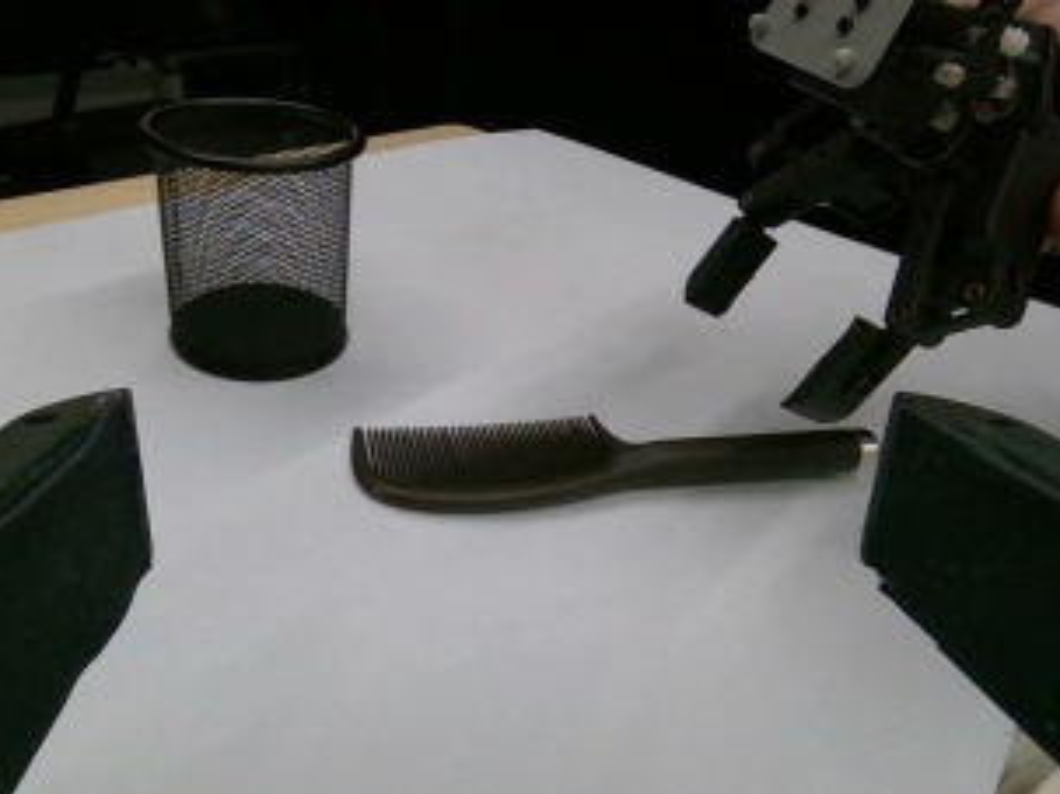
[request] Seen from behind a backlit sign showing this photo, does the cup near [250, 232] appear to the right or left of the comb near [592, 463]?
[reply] right
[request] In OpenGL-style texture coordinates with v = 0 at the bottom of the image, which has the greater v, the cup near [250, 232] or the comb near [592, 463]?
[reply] the cup
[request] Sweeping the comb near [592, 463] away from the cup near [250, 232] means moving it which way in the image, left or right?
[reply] right
